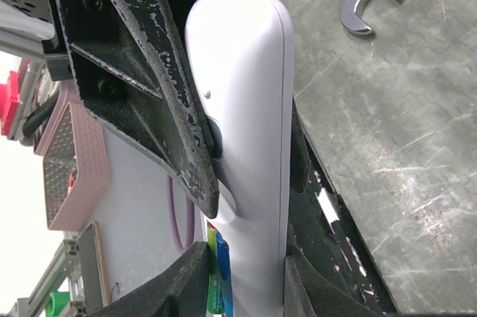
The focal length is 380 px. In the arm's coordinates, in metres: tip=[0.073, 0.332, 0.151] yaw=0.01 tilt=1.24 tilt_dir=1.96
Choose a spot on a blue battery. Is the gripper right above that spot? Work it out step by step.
Blue battery: at (222, 246)
Spot straight below the gripper: (411, 260)
Gap right in the image ≈ 0.009 m (as if seen from straight overhead; perspective puts the point's pixel left of the landing spot)
Gap up in the image ≈ -0.001 m
Image right, in the arm's axes = (cos(yaw), sin(yaw)) = (cos(0.01), sin(0.01)) = (1.000, 0.010)
Image up, in the arm's axes = (-sin(yaw), cos(yaw)) = (-0.010, 1.000)
Move = gap right × image right + gap up × image up = 0.009 × (1.000, 0.010) + (-0.001) × (-0.010, 1.000) = (0.009, -0.001) m
Goal = tip + move = (0.073, 0.332) + (0.009, -0.001) = (0.082, 0.331) m
Distance to move = √(0.009² + (-0.001)²) = 0.009 m
Lined up (within 0.02 m)? 0.009 < 0.02, so yes
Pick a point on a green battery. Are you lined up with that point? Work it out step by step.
Green battery: at (214, 276)
Spot straight below the gripper: (411, 260)
Gap right in the image ≈ -0.005 m
Gap up in the image ≈ -0.011 m
Image right, in the arm's axes = (cos(yaw), sin(yaw)) = (cos(0.01), sin(0.01)) = (1.000, 0.010)
Image up, in the arm's axes = (-sin(yaw), cos(yaw)) = (-0.010, 1.000)
Move = gap right × image right + gap up × image up = -0.005 × (1.000, 0.010) + (-0.011) × (-0.010, 1.000) = (-0.005, -0.011) m
Goal = tip + move = (0.073, 0.332) + (-0.005, -0.011) = (0.068, 0.321) m
Distance to move = √((-0.005)² + (-0.011)²) = 0.012 m
Lined up (within 0.02 m)? 0.012 < 0.02, so yes
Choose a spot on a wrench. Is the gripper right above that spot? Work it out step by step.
Wrench: at (349, 13)
Spot straight below the gripper: (411, 260)
Gap right in the image ≈ -0.027 m
Gap up in the image ≈ 0.189 m
Image right, in the arm's axes = (cos(yaw), sin(yaw)) = (cos(0.01), sin(0.01)) = (1.000, 0.010)
Image up, in the arm's axes = (-sin(yaw), cos(yaw)) = (-0.010, 1.000)
Move = gap right × image right + gap up × image up = -0.027 × (1.000, 0.010) + 0.189 × (-0.010, 1.000) = (-0.029, 0.189) m
Goal = tip + move = (0.073, 0.332) + (-0.029, 0.189) = (0.044, 0.521) m
Distance to move = √((-0.029)² + 0.189²) = 0.191 m
Lined up (within 0.02 m)? 0.191 ≥ 0.02, so no
